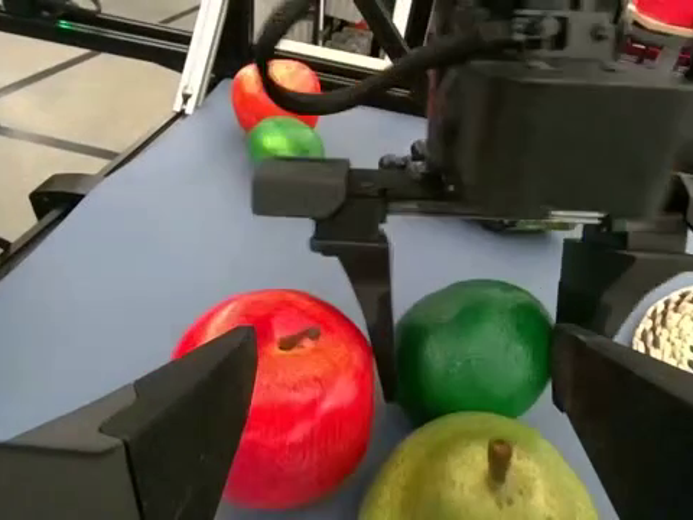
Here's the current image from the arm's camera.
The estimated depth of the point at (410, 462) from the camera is 5.4 in.
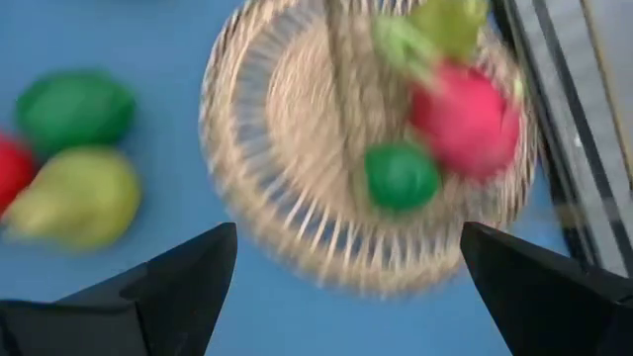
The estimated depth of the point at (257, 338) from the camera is 11.1 in.
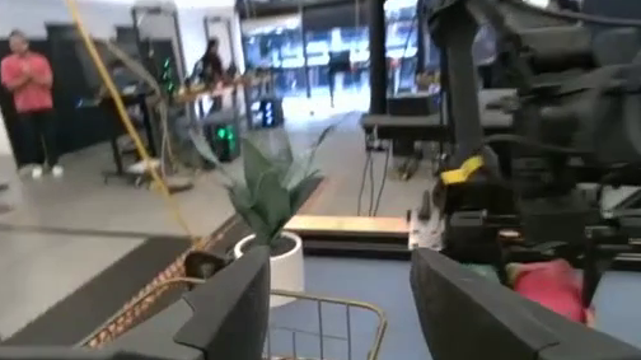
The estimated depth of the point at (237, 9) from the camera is 208.8 in.
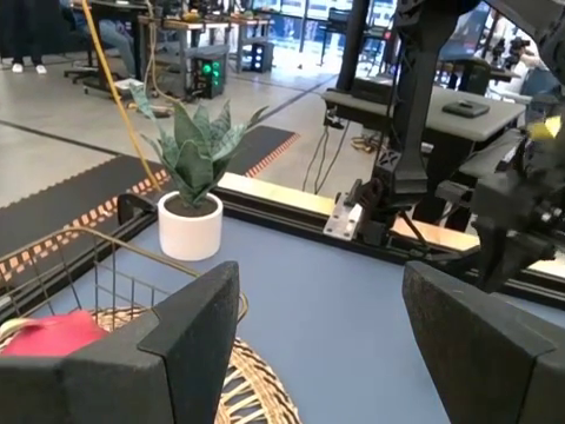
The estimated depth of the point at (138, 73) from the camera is 178.1 in.
